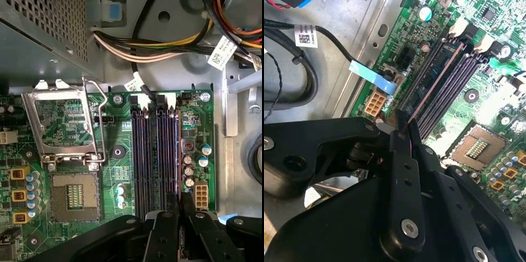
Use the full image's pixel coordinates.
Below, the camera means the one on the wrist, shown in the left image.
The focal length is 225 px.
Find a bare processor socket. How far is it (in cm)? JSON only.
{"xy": [75, 197], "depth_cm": 18.9}
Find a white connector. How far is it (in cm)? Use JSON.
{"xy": [201, 195], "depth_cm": 17.8}
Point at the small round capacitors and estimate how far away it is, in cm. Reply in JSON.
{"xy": [188, 170], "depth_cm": 17.7}
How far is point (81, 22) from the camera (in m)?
0.146
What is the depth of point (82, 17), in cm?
14.8
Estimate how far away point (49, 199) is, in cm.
18.8
